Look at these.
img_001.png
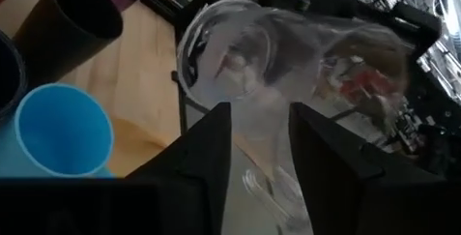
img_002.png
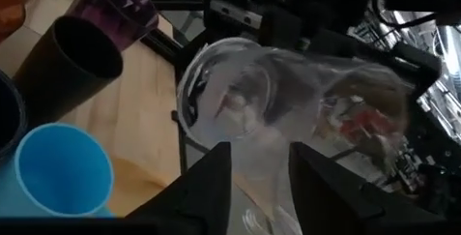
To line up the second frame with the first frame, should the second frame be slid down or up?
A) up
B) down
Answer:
A) up
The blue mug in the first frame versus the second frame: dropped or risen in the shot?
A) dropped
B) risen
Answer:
B) risen
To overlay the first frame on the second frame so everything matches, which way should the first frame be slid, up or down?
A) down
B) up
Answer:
A) down
